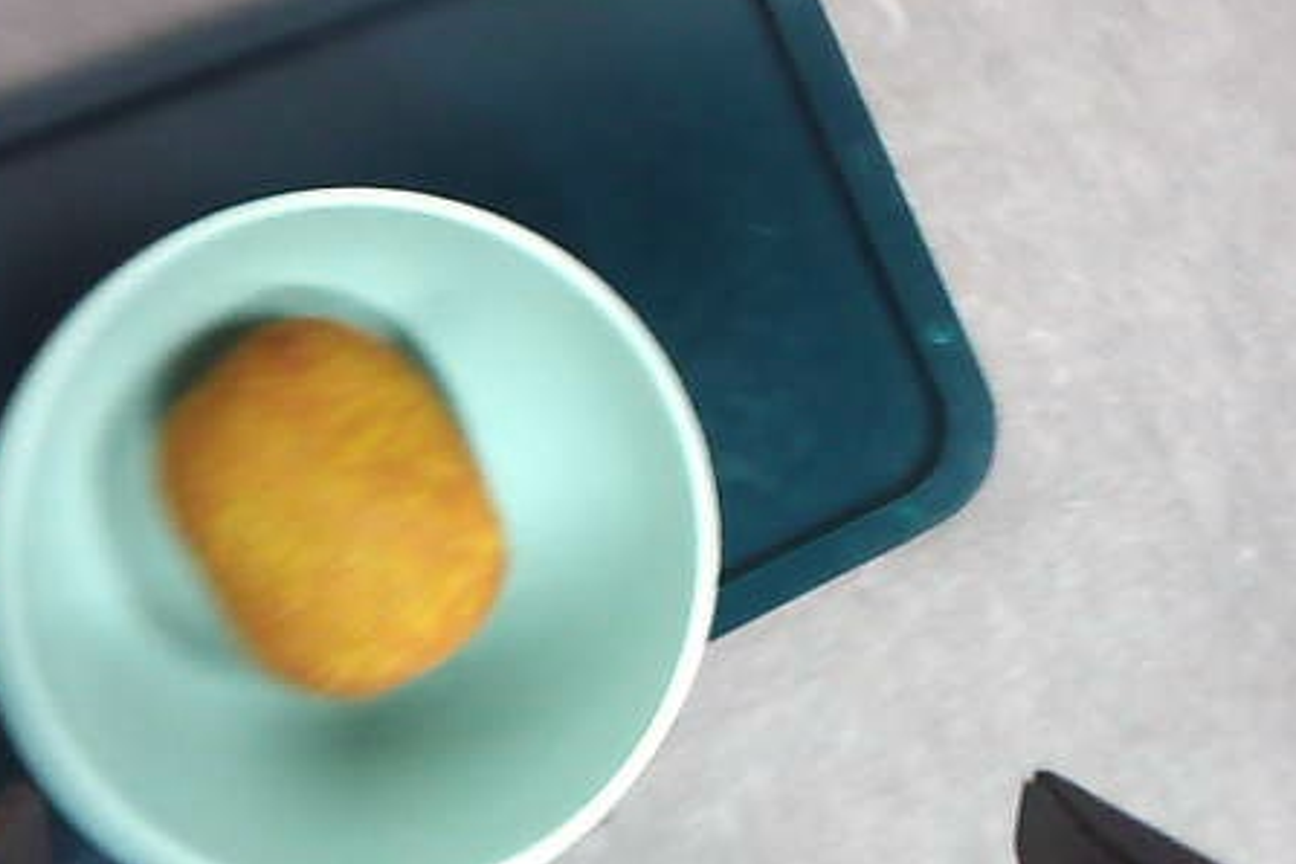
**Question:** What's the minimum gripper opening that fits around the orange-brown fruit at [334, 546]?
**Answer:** About 0.053 meters.

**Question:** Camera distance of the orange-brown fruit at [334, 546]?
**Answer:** About 0.227 meters.

